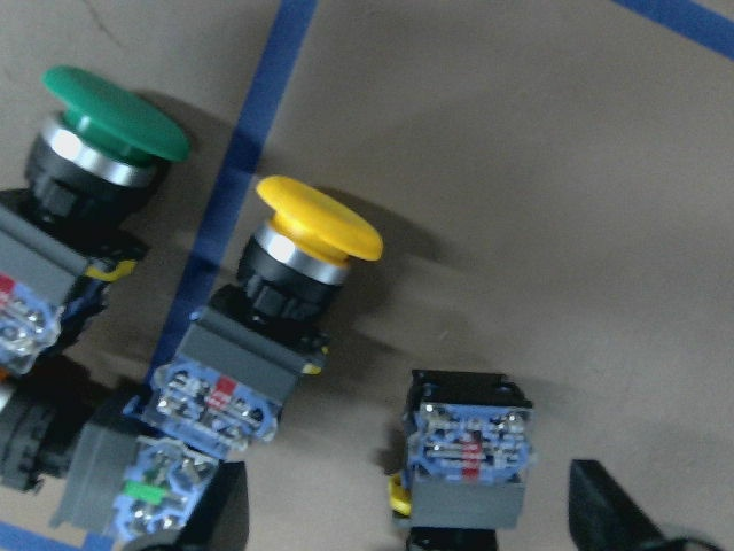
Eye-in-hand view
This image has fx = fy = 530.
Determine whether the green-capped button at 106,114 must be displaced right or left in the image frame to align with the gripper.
right

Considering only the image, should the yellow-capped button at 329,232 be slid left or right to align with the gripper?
right

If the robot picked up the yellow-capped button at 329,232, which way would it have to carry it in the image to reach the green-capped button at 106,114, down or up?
up

